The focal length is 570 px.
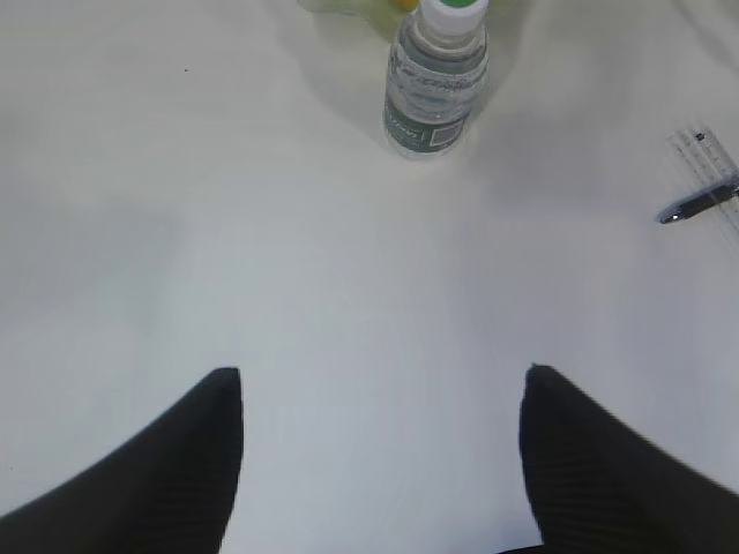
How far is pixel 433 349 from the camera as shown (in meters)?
0.417

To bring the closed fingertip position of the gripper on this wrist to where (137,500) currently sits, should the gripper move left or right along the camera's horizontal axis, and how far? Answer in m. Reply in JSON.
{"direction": "left", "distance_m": 0.032}

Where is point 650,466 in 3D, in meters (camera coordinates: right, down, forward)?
(0.039, 0.029, 0.080)

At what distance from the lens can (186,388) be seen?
413 millimetres

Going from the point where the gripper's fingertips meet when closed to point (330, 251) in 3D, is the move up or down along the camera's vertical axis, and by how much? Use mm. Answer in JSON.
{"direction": "up", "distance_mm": 38}

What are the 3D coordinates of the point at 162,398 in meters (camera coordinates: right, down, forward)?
(-0.150, 0.101, 0.412)

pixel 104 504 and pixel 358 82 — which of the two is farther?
pixel 358 82

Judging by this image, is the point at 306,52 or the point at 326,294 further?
the point at 306,52

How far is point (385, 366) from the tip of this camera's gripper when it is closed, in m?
0.298

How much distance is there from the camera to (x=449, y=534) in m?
0.397

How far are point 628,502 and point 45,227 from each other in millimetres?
456

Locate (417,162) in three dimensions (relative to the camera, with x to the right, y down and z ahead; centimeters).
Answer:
(3.6, -7.5, 44.0)

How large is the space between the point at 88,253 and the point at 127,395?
0.110 metres

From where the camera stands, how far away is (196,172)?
1.440ft

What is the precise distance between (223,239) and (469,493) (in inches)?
10.09

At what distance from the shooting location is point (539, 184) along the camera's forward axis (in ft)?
1.436

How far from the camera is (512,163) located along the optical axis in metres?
0.440

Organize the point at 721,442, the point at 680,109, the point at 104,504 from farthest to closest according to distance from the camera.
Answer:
the point at 680,109
the point at 721,442
the point at 104,504

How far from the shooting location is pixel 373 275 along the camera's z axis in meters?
0.426

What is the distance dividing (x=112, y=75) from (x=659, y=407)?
483 mm

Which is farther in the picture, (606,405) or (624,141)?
(624,141)

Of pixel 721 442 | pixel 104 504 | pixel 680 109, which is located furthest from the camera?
pixel 680 109

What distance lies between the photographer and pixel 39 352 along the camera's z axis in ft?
1.367

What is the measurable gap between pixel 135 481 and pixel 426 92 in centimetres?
28.9

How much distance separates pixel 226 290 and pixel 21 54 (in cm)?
25.2

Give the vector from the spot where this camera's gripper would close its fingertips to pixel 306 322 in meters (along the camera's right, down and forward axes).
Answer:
(-0.050, 0.015, 0.300)

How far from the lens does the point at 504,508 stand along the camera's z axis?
0.400m
